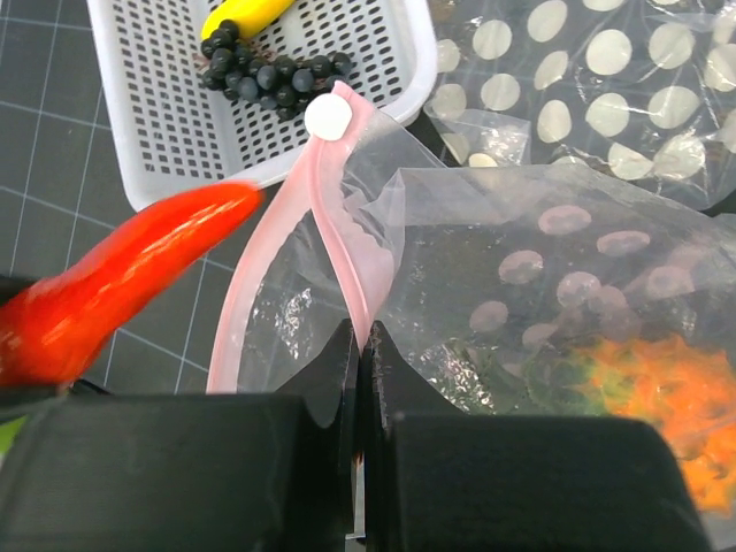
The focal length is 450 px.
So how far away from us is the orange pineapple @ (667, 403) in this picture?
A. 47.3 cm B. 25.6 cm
B. 25.6 cm

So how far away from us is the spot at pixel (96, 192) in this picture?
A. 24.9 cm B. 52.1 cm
B. 52.1 cm

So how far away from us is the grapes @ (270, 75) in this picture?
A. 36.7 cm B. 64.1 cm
A. 36.7 cm

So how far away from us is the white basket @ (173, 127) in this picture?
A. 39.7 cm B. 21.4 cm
A. 39.7 cm

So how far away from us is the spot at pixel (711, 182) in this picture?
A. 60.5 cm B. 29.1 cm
B. 29.1 cm

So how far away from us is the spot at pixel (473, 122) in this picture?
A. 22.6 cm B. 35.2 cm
B. 35.2 cm

